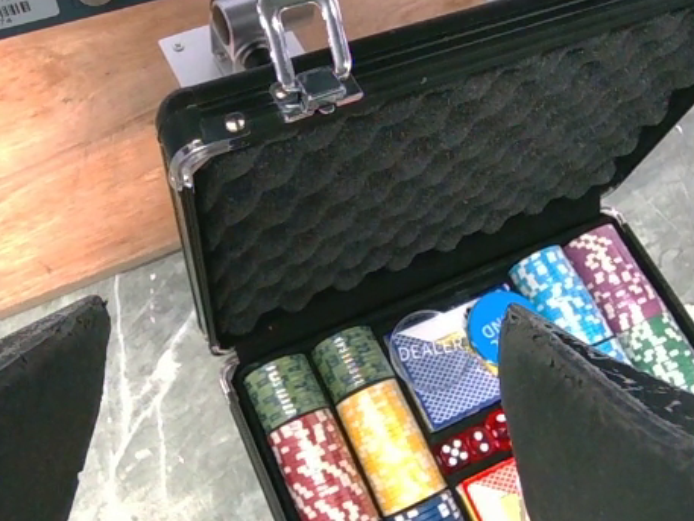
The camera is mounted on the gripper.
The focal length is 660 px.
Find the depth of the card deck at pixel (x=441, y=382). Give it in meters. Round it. Relative to the camera, the card deck at pixel (x=441, y=382) sits at a depth of 0.41 metres.
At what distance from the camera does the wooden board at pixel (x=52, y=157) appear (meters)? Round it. The distance between the lens and the wooden board at pixel (x=52, y=157) is 0.45 metres.
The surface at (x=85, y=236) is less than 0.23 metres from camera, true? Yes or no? No
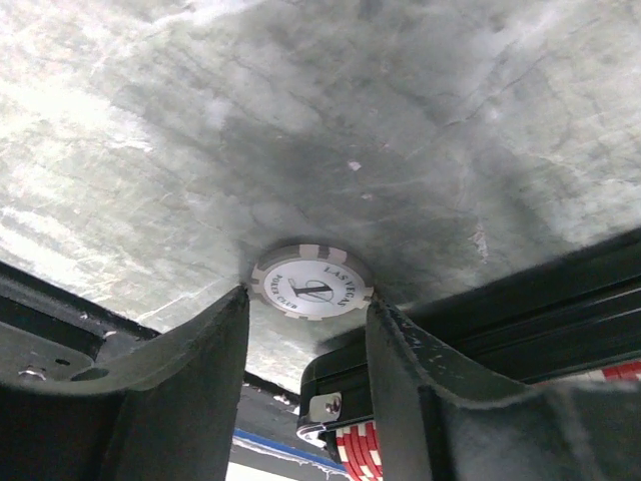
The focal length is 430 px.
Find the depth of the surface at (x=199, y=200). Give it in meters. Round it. Relative to the camera, the surface at (x=199, y=200) sits at a depth of 0.12 metres.
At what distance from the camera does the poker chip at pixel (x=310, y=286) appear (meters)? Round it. The distance between the lens and the poker chip at pixel (x=310, y=286) is 0.14 metres.
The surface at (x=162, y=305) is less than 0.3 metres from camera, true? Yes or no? Yes
